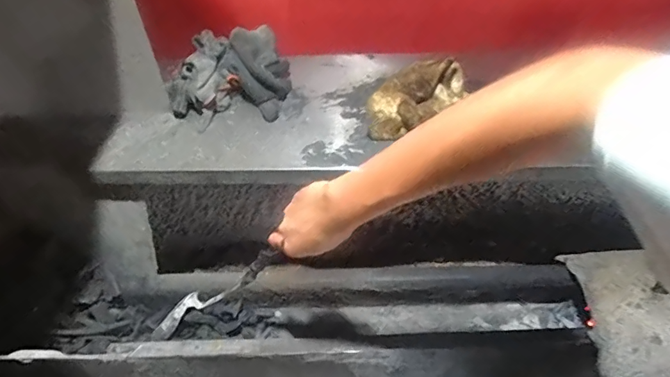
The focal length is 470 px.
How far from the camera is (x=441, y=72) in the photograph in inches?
29.63

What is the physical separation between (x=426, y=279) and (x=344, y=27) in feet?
2.478

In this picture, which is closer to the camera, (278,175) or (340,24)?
(278,175)

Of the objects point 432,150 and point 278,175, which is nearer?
point 432,150

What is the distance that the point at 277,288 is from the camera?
2.654ft

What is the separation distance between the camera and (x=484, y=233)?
92.9 cm

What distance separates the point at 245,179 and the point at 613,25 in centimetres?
59.1

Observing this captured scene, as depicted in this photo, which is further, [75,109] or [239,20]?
[239,20]

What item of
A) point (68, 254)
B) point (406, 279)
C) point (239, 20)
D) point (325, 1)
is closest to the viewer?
point (406, 279)

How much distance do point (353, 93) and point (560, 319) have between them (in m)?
0.525

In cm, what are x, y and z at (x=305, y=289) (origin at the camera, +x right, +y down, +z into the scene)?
(-5.1, 17.2, 80.7)

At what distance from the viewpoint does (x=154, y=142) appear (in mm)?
780

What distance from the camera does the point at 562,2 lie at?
2.312 feet

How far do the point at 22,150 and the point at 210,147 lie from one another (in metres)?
0.355

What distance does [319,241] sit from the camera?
1.784ft

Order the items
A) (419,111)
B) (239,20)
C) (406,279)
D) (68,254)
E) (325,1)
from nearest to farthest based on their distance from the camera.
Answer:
(419,111) < (406,279) < (68,254) < (325,1) < (239,20)

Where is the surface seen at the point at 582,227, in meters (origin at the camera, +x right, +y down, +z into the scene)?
(0.460, 0.073, 0.877)

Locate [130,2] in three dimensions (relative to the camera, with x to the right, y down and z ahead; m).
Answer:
(-0.295, -0.268, 0.682)

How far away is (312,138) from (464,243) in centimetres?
38.5

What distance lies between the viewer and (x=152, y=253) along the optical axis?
0.827 metres

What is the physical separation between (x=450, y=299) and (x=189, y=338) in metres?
0.449

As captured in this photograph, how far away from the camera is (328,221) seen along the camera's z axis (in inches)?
20.72

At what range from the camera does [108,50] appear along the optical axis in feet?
2.358
